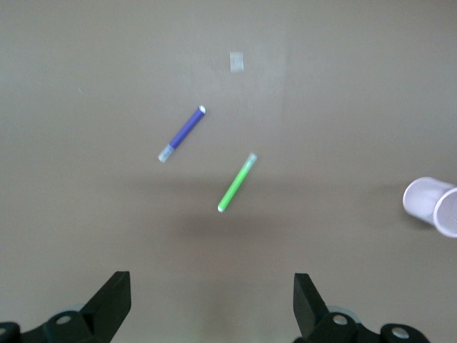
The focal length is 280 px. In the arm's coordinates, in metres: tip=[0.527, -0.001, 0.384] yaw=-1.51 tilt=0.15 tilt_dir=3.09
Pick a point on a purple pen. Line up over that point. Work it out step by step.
Purple pen: at (197, 116)
Where the gripper would land: (228, 159)
Error right in the image ~ -0.058 m
Error up in the image ~ 0.086 m
Image right, in the arm's axes = (cos(yaw), sin(yaw)) = (cos(-1.51), sin(-1.51)) = (0.061, -0.998)
Image up, in the arm's axes = (-sin(yaw), cos(yaw)) = (0.998, 0.061)
Move = error right * image right + error up * image up = -0.058 * (0.061, -0.998) + 0.086 * (0.998, 0.061) = (0.082, 0.063) m
New position = tip + move = (0.527, -0.001) + (0.082, 0.063) = (0.609, 0.062) m
Length of the move = sqrt(0.082**2 + 0.063**2) = 0.103 m
Lined up before the move (within 0.02 m)? 0.103 >= 0.02, so no
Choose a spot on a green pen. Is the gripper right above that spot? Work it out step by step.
Green pen: at (250, 162)
Where the gripper would land: (228, 159)
Error right in the image ~ 0.042 m
Error up in the image ~ -0.007 m
Image right, in the arm's axes = (cos(yaw), sin(yaw)) = (cos(-1.51), sin(-1.51)) = (0.061, -0.998)
Image up, in the arm's axes = (-sin(yaw), cos(yaw)) = (0.998, 0.061)
Move = error right * image right + error up * image up = 0.042 * (0.061, -0.998) + (-0.007) * (0.998, 0.061) = (-0.004, -0.042) m
New position = tip + move = (0.527, -0.001) + (-0.004, -0.042) = (0.523, -0.043) m
Length of the move = sqrt((-0.004)**2 + (-0.042)**2) = 0.042 m
Lined up (within 0.02 m)? 0.042 >= 0.02, so no
